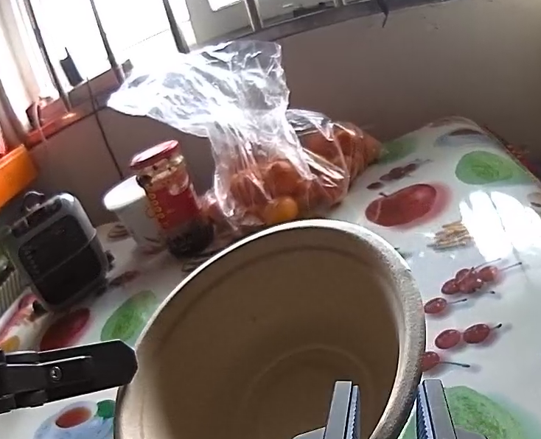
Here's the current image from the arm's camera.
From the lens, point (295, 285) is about 196 mm away.
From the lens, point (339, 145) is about 562 mm away.
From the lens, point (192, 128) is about 588 mm away.
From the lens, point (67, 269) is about 565 mm away.
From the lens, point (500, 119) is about 674 mm away.
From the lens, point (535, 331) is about 258 mm away.
